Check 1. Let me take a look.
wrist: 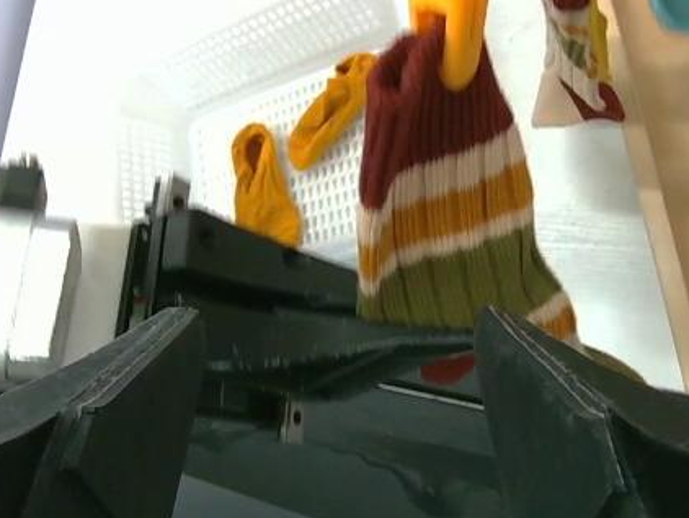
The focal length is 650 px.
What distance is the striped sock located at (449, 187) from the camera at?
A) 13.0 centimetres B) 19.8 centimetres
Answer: B
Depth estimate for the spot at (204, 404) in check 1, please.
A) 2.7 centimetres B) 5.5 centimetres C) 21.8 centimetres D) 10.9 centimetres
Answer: C
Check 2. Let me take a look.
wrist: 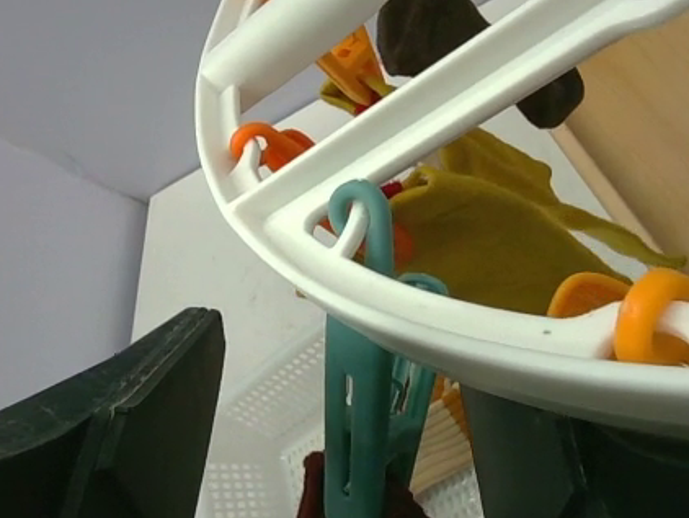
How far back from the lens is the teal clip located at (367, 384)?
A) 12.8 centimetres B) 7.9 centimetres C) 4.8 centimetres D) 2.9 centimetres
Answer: A
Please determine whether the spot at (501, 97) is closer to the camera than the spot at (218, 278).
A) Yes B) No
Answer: A
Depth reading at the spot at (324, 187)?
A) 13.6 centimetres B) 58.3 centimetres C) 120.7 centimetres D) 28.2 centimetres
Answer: A
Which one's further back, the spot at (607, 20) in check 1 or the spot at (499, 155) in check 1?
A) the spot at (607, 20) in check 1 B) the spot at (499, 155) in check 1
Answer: A
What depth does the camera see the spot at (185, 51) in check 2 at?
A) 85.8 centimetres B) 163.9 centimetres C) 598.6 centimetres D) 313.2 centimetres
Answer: A
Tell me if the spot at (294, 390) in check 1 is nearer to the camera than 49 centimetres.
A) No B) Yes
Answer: B
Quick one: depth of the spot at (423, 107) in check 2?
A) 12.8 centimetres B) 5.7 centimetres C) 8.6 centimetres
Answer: A
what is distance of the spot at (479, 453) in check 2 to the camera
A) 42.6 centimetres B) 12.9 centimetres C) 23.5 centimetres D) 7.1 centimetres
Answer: B
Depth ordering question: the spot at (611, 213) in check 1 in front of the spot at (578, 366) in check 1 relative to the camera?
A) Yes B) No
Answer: B
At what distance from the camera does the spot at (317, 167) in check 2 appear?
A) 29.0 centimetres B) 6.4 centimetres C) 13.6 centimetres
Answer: C
